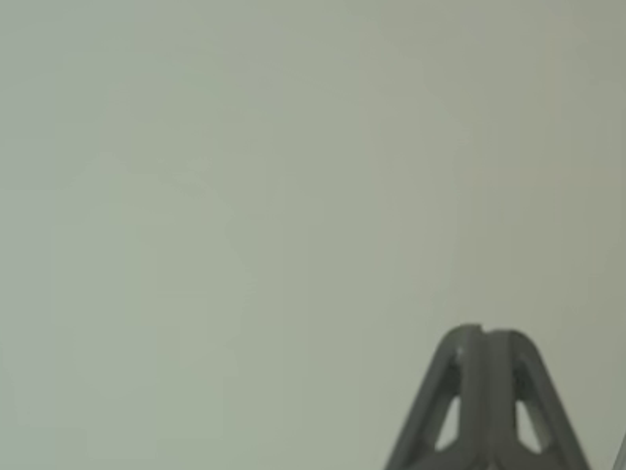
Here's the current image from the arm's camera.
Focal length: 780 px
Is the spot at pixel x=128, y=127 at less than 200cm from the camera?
Yes.
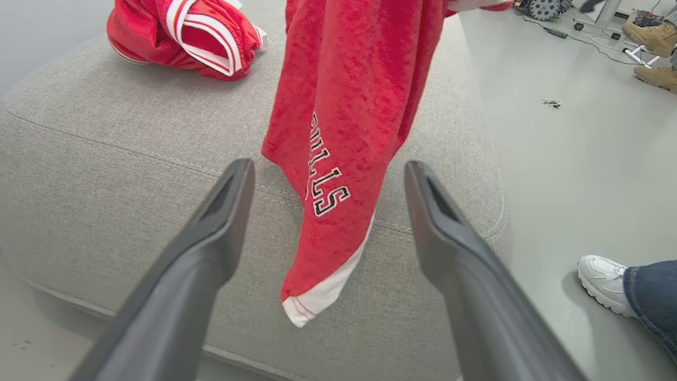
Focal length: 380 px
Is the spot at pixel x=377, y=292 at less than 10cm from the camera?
No.
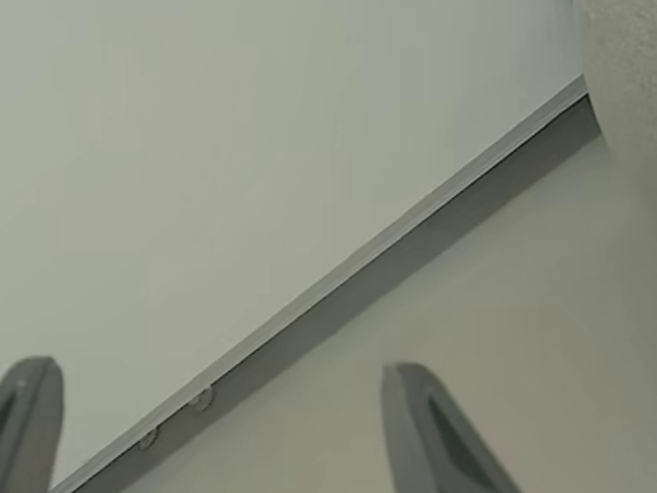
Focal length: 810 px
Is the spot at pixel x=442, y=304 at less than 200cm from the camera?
Yes.
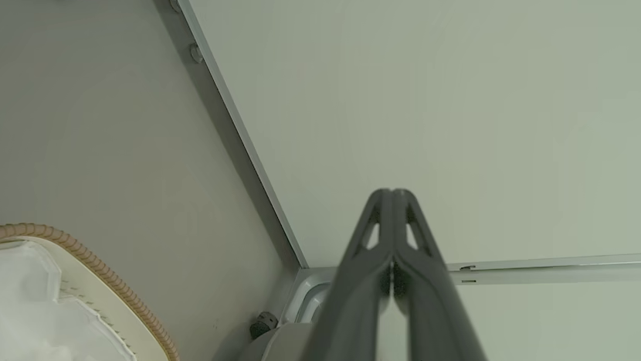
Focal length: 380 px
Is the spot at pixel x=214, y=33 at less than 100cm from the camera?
Yes.
